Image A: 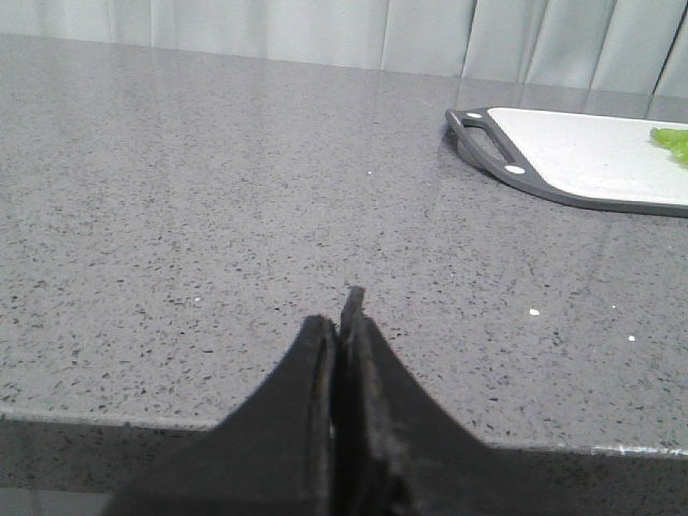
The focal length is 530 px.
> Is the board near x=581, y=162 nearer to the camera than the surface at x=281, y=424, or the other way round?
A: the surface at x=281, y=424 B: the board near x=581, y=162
A: the surface at x=281, y=424
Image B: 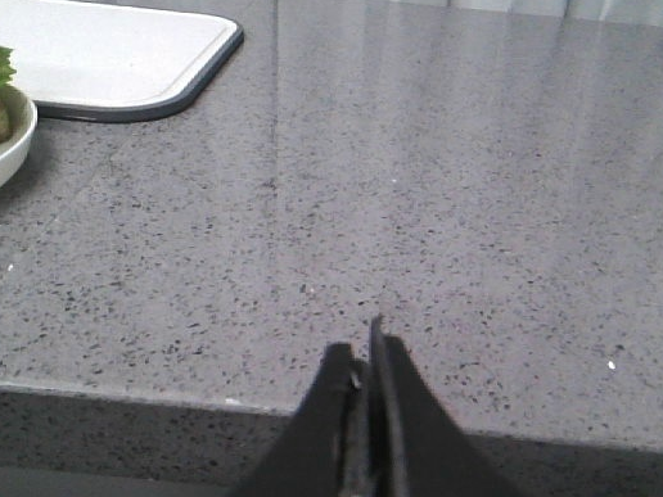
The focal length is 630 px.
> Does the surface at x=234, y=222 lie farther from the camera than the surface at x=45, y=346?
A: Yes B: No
A: Yes
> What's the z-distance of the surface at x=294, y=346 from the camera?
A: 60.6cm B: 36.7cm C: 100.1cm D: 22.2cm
D: 22.2cm
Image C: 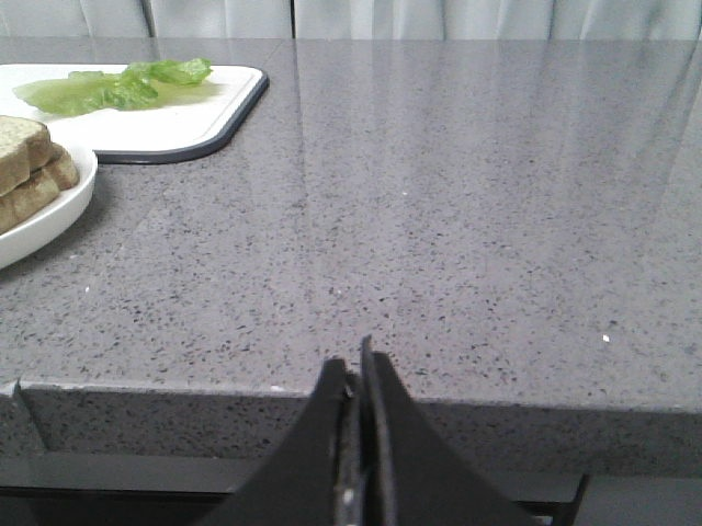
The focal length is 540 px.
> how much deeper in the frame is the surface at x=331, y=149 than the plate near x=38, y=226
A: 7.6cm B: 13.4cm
B: 13.4cm
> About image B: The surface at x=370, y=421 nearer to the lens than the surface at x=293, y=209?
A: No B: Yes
B: Yes
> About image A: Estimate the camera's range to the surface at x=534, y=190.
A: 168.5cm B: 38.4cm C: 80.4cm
B: 38.4cm
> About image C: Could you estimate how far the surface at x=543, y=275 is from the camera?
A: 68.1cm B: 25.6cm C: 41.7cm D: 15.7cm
B: 25.6cm
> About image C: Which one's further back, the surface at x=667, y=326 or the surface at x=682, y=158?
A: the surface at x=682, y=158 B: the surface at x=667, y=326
A: the surface at x=682, y=158
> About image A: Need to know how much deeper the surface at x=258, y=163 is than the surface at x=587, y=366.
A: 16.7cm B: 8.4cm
A: 16.7cm
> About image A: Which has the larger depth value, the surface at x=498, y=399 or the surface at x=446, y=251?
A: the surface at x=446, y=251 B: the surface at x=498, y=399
A: the surface at x=446, y=251
